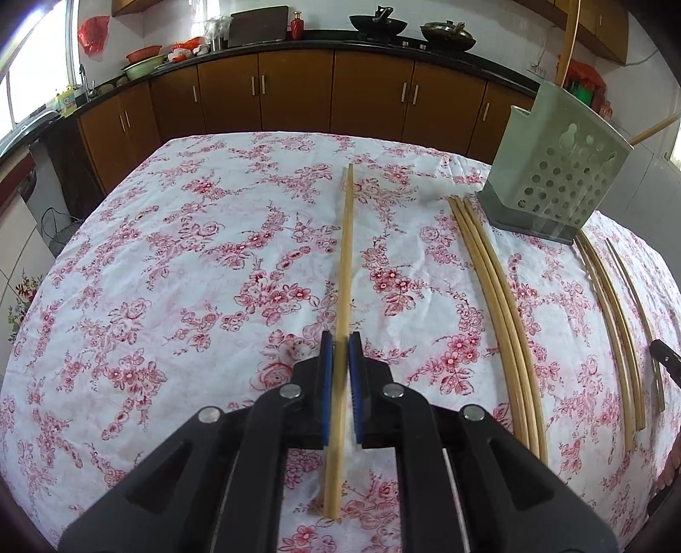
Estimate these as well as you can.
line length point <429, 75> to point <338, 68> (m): 0.433
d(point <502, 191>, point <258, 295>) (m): 0.214
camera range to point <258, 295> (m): 0.145
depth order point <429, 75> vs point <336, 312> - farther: point <429, 75>
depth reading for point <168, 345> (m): 0.119
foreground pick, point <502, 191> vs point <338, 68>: point <502, 191>
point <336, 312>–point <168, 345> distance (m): 0.097
